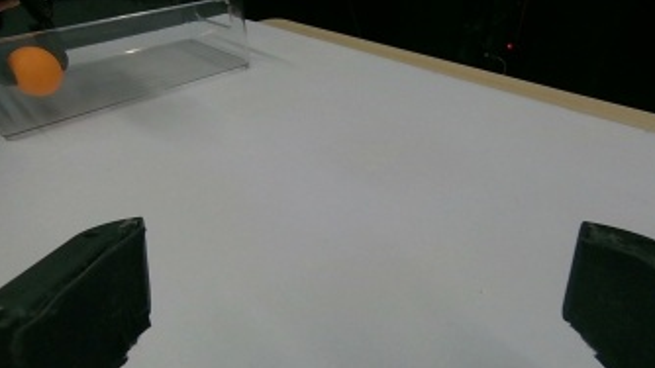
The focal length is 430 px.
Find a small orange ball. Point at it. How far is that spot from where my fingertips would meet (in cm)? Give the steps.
Where the fingertips would meet: pixel (346, 224), depth ≈ 11.2 cm
Small orange ball: pixel (34, 65), depth ≈ 34.1 cm
Forward = object depth - fingertip depth = 34.1 - 11.2 = 22.9 cm
Right of the fingertips ≈ -23.4 cm
Down from the fingertips ≈ -11.5 cm
Straight-line distance = √(forward² + right² + down²) = √(22.9² + (-23.4)² + (-11.5)²) = 34.7 cm
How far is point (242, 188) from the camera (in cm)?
29.0
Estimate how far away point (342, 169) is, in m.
0.305
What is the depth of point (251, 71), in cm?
47.5
